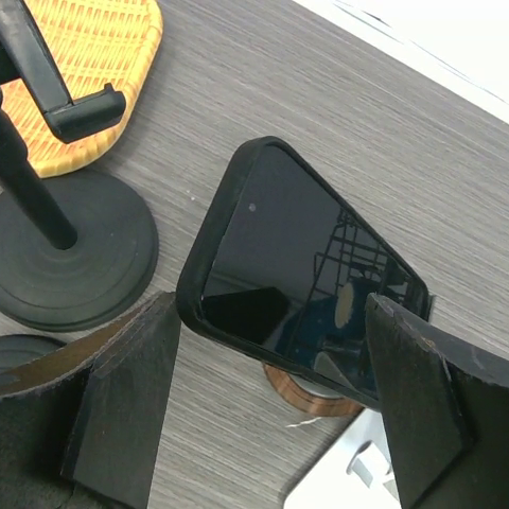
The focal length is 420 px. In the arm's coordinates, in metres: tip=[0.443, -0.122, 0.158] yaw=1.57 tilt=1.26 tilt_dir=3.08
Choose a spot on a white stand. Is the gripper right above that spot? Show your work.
White stand: at (338, 479)
Spot straight below the gripper: (272, 307)
Offset right in the picture ~ 0.069 m
Offset up in the picture ~ -0.072 m
Picture right, in the arm's axes = (cos(yaw), sin(yaw)) = (cos(1.57), sin(1.57)) = (0.001, 1.000)
Picture up, in the arm's axes = (-sin(yaw), cos(yaw)) = (-1.000, 0.001)
Move = offset right * picture right + offset up * picture up = 0.069 * (0.001, 1.000) + (-0.072) * (-1.000, 0.001) = (0.072, 0.069) m
New position = tip + move = (0.443, -0.122) + (0.072, 0.069) = (0.515, -0.053) m
Length of the move = sqrt(0.072**2 + 0.069**2) = 0.100 m
Lined up (within 0.02 m)? 0.100 >= 0.02, so no
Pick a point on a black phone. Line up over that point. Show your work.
Black phone: at (284, 265)
Spot straight below the gripper: (272, 307)
Offset right in the picture ~ 0.003 m
Offset up in the picture ~ 0.014 m
Picture right, in the arm's axes = (cos(yaw), sin(yaw)) = (cos(1.57), sin(1.57)) = (0.001, 1.000)
Picture up, in the arm's axes = (-sin(yaw), cos(yaw)) = (-1.000, 0.001)
Move = offset right * picture right + offset up * picture up = 0.003 * (0.001, 1.000) + 0.014 * (-1.000, 0.001) = (-0.014, 0.003) m
New position = tip + move = (0.443, -0.122) + (-0.014, 0.003) = (0.429, -0.119) m
Length of the move = sqrt((-0.014)**2 + 0.003**2) = 0.014 m
Lined up before the move (within 0.02 m)? 0.014 < 0.02, so yes
